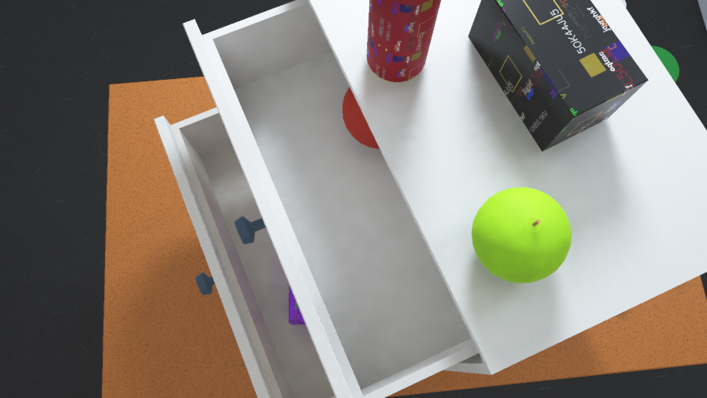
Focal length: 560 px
### Is the box at (555, 64) or point (166, 50) the nearer one?
box at (555, 64)

### In this picture, how far from the camera is point (641, 373)? In centimeters, please. Number only.
167.9

### From where this photo was taken, how far away is point (263, 21)? In centimeters, please. Number only.
55.9

### quick check: point (435, 157) or point (665, 58) closer to cam?
point (435, 157)

### How far would I have to move to get from the box at (555, 64) to point (166, 50) in a straight line? In centimeters, please. Number only.
178.9

